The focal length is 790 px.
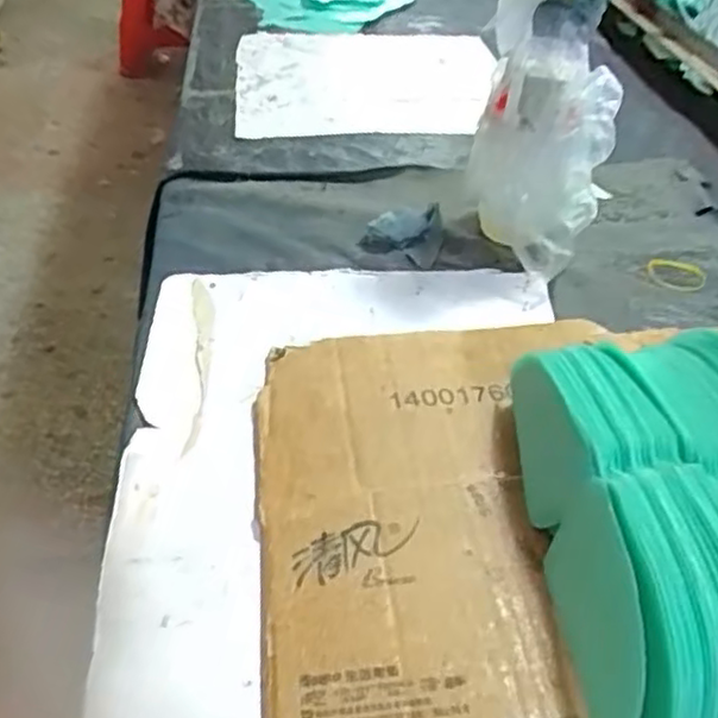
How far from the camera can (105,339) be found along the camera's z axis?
1.643 m

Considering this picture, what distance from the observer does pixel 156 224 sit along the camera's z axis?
679 millimetres

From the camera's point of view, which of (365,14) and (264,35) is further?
(365,14)

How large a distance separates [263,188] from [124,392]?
900 millimetres

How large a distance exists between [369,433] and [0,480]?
1.106 m

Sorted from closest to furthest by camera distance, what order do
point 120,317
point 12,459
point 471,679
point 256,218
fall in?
point 471,679 → point 256,218 → point 12,459 → point 120,317

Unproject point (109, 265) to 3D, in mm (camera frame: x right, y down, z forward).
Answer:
(-538, -202, 1716)

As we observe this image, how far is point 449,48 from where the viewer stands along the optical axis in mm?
945

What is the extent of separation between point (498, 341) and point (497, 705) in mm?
257

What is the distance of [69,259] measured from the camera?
1.800 metres

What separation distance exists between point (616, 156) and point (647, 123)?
0.291 feet

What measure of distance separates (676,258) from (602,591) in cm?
34.9

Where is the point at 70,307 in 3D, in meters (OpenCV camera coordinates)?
(-0.624, -0.112, 1.721)

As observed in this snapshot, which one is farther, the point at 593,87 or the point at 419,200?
the point at 419,200

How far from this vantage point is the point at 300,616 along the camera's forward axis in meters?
0.389

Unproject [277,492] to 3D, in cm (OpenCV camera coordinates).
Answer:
(-4.5, 7.5, 44.3)

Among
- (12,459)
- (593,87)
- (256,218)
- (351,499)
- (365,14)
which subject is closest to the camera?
(351,499)

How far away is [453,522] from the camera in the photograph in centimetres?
43.4

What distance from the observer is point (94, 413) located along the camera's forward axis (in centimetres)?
144.1

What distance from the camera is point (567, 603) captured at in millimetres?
407

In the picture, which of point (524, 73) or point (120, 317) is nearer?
point (524, 73)

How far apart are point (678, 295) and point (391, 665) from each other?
1.254 ft

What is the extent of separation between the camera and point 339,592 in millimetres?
401
